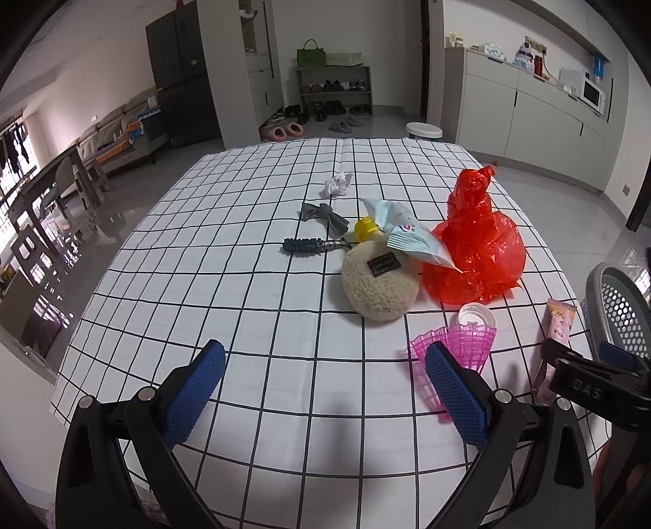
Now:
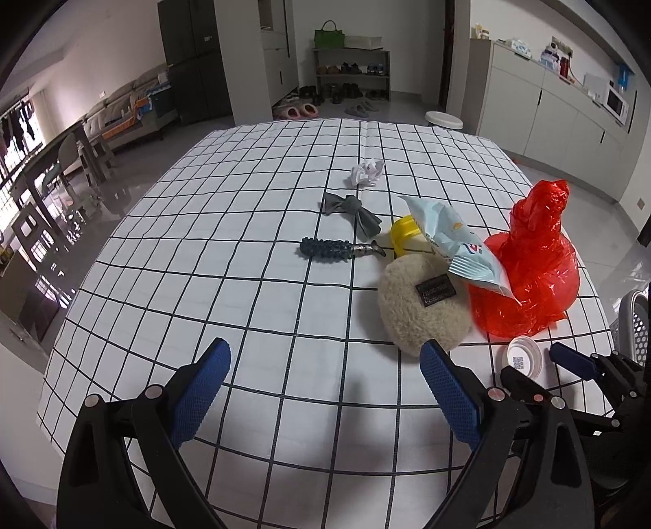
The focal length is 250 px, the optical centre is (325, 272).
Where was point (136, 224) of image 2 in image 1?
[144, 238]
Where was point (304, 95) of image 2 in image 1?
[290, 114]
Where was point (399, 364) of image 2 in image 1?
[363, 328]
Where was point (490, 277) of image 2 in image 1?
[425, 249]
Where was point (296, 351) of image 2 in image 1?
[280, 323]
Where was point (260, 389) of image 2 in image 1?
[252, 352]
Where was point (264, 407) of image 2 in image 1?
[255, 366]
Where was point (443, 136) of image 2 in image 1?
[412, 146]
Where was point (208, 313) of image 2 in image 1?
[211, 301]
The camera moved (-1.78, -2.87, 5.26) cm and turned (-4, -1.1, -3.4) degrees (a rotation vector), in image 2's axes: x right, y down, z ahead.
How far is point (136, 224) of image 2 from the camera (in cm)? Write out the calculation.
In image 1: (144, 238)
Lens distortion: too large to triangulate
Estimated depth: about 28.1 cm
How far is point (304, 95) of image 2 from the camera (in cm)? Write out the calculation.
In image 1: (290, 114)
Lens distortion: too large to triangulate
Estimated depth: about 222.2 cm
